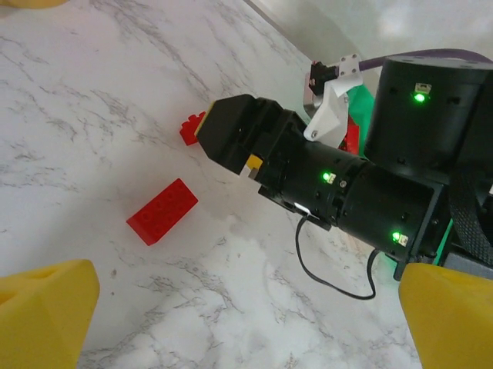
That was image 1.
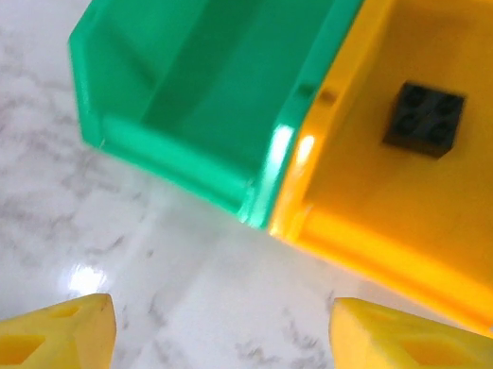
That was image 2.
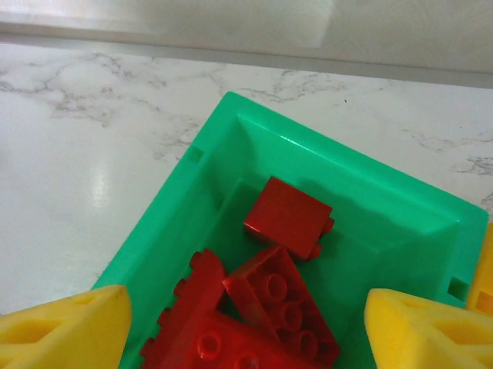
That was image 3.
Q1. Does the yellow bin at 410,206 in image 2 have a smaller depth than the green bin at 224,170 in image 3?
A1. no

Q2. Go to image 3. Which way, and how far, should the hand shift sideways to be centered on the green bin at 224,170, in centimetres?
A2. left 1.3 cm

